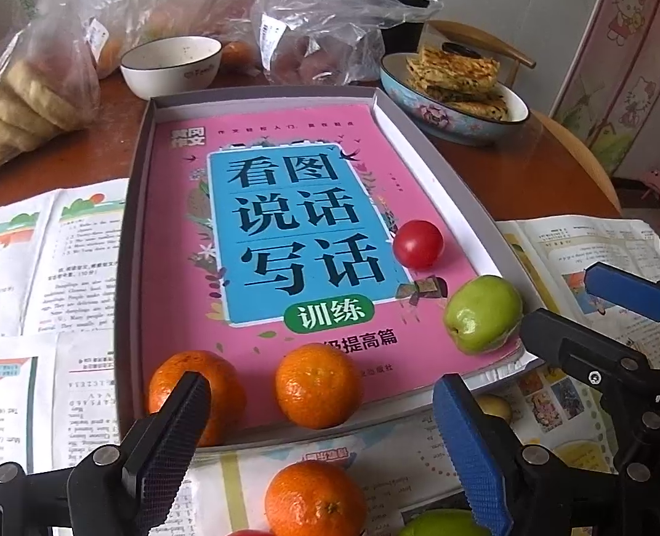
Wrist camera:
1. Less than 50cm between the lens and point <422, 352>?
yep
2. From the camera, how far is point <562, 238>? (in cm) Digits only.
30.2
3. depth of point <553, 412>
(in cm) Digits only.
19.4
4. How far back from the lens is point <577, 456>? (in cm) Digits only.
17.6
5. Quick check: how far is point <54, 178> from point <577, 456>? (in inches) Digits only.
18.0
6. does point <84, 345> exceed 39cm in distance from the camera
nope
